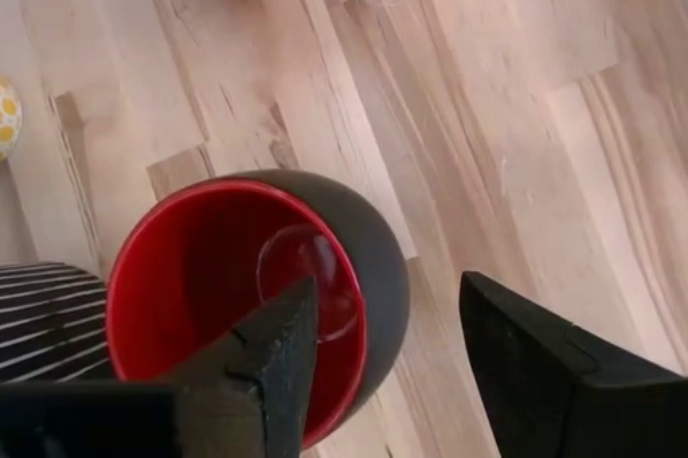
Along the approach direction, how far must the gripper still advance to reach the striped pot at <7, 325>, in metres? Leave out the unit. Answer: 0.065
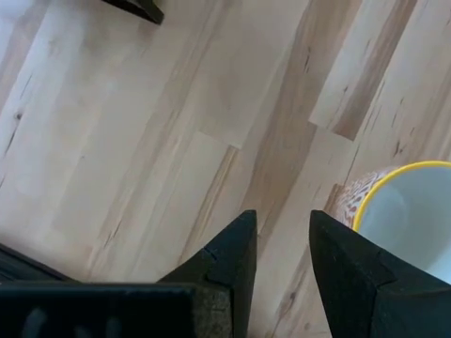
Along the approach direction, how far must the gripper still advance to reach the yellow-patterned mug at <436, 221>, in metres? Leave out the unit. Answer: 0.135
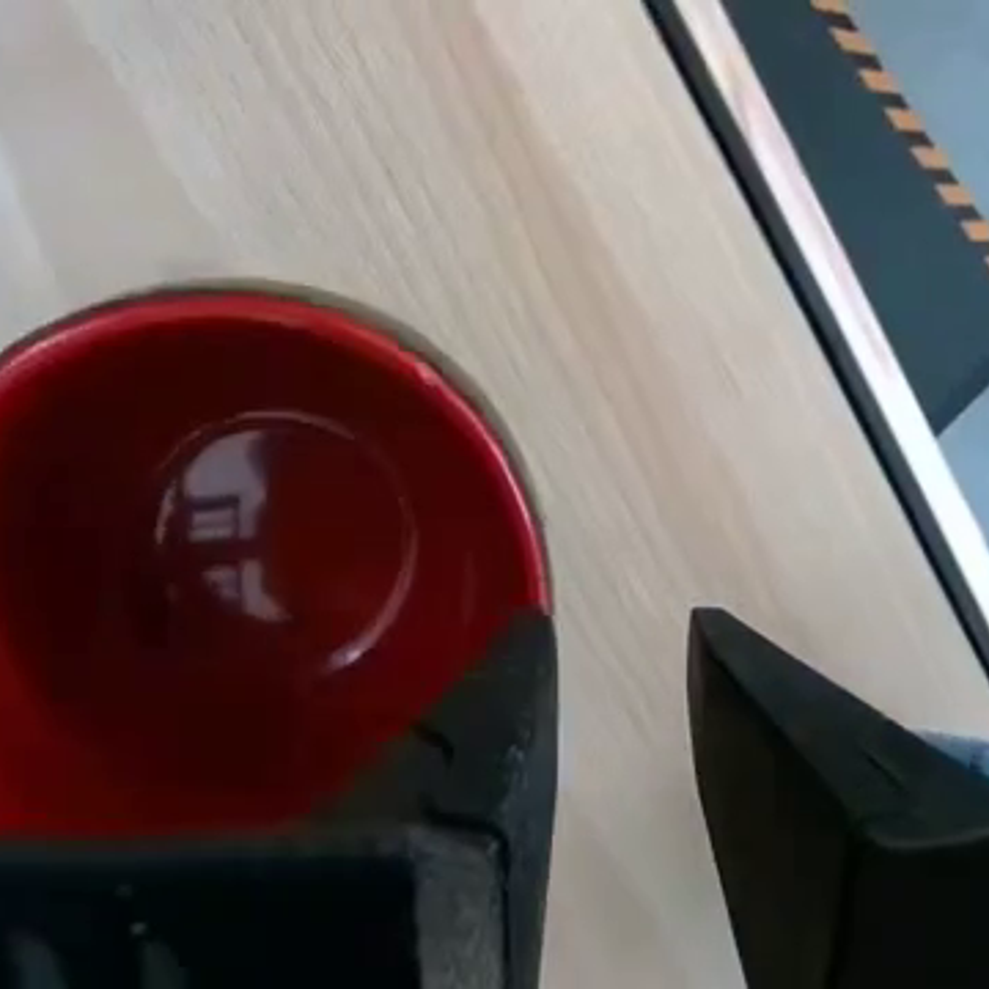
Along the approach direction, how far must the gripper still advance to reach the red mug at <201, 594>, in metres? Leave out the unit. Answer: 0.067
